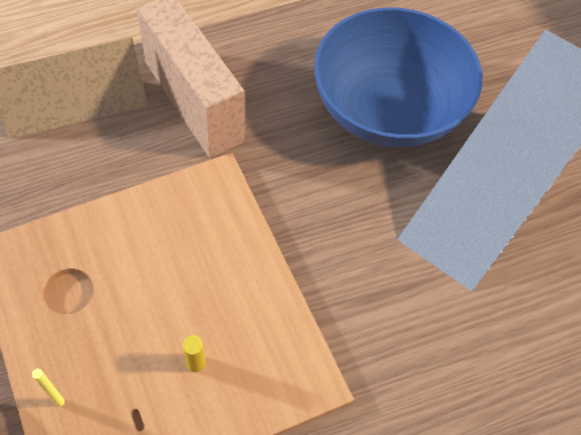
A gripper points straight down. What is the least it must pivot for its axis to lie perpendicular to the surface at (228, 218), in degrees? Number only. 0
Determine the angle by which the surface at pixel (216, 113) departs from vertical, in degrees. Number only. 0
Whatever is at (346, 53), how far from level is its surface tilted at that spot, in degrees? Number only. 56
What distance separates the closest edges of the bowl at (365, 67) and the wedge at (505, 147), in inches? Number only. 0.5
